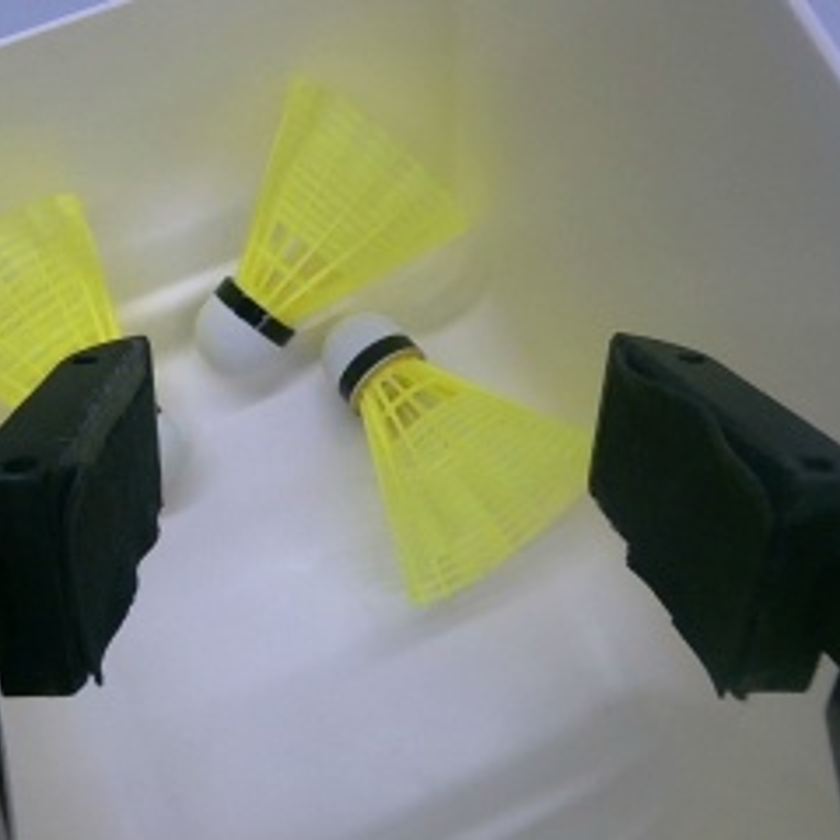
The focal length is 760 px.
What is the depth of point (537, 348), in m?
0.22
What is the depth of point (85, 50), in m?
0.18
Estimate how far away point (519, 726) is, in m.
0.22
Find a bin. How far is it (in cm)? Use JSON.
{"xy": [705, 215], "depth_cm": 13.4}
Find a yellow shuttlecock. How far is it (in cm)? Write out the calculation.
Position in the image: (355, 211)
Edge pixels: (197, 338), (395, 140)
Span in pixels = sqrt((395 - 197)^2 + (338 - 140)^2) = 280 px
True span ≈ 7.8 cm
Depth = focal length * true span / span in pixels = 760 * 7.8 / 280 = 21.2 cm
